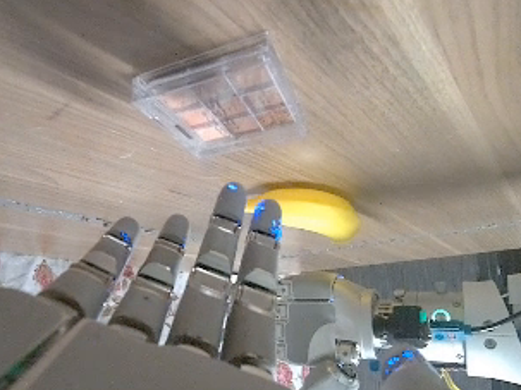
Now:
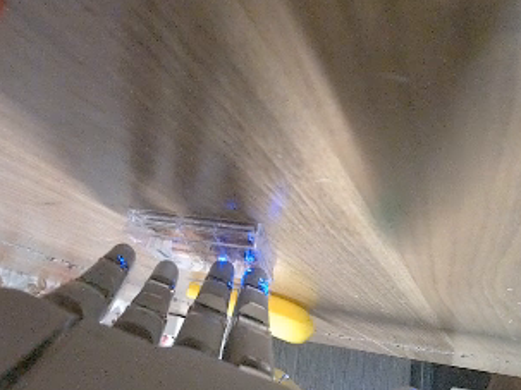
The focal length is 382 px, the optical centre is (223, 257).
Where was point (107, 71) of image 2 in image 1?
out of view
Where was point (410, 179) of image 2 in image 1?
out of view
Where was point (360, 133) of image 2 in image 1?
out of view
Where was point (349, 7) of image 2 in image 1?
out of view
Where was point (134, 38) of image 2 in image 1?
out of view
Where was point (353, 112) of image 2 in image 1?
out of view
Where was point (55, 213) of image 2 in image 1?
[68, 131]
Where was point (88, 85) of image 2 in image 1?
out of view
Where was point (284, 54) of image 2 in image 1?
out of view
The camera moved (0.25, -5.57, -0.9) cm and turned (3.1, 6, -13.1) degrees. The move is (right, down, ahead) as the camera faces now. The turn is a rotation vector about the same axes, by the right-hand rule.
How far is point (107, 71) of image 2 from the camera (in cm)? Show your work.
Same point in image 1: out of view, so can't triangulate
Depth ≈ 9.4 cm
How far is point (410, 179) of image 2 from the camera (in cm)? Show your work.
Same point in image 1: out of view, so can't triangulate
Depth ≈ 11.4 cm
